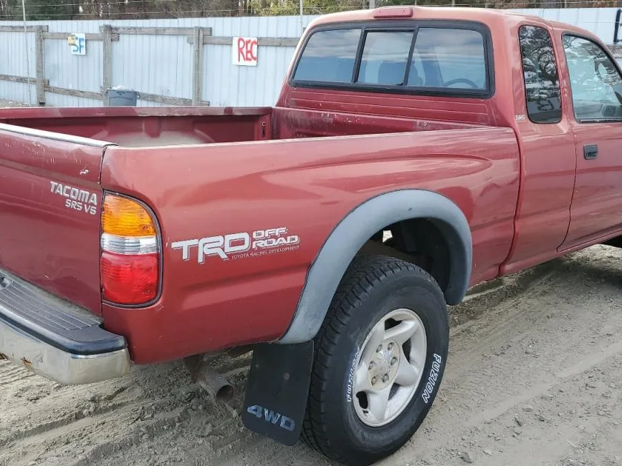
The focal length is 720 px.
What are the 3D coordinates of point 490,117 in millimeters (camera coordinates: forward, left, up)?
(3781, -944, 611)

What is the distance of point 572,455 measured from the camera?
3299 millimetres

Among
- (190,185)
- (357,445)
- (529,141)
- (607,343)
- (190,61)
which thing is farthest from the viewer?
(190,61)

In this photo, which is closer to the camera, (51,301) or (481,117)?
(51,301)

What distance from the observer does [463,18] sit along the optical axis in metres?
3.95

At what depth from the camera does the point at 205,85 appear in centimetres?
1385

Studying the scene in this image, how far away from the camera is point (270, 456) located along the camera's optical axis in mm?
3223

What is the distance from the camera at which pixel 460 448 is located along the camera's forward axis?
3321 millimetres

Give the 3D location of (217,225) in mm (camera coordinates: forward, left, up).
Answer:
(2333, 305, 23)

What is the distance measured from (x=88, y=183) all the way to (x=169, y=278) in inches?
15.9

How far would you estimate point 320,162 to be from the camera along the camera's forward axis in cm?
266

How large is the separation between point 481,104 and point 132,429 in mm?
2417

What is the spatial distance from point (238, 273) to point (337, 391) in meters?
0.71

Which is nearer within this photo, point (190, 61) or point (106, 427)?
point (106, 427)

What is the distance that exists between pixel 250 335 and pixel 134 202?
26.3 inches

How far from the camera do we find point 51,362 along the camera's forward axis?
228 centimetres

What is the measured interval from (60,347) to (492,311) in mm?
3519

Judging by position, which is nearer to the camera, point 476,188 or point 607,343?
point 476,188

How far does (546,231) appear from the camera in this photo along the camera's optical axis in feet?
13.4

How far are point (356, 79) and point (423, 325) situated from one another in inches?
72.3

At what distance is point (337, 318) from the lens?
2.82 m

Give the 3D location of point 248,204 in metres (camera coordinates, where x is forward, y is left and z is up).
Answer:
(2.42, 0.21, 0.10)

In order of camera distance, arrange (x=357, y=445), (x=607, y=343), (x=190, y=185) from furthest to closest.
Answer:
(x=607, y=343) → (x=357, y=445) → (x=190, y=185)
